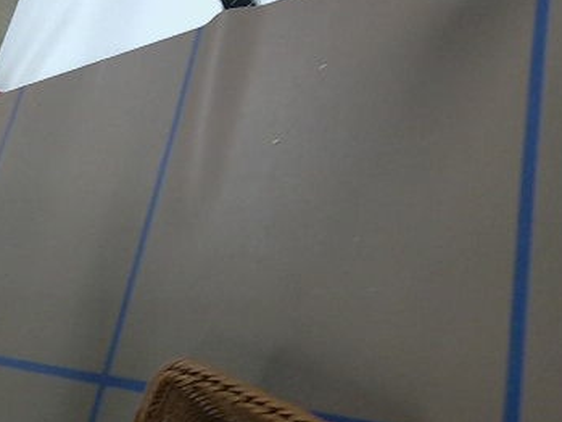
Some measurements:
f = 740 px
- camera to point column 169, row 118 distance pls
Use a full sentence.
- Point column 169, row 118 appears at a camera distance of 32.5 inches.
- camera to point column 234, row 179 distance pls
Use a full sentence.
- Point column 234, row 179 appears at a camera distance of 28.3 inches.
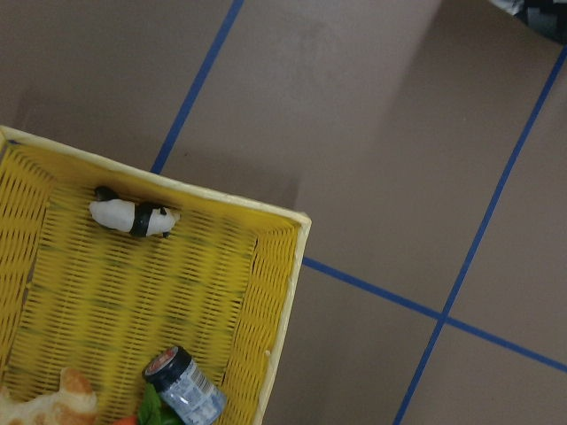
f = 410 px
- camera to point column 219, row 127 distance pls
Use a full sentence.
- Point column 219, row 127 appears at a camera distance of 18.2 inches.
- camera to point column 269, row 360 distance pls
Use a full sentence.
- Point column 269, row 360 appears at a camera distance of 16.3 inches.
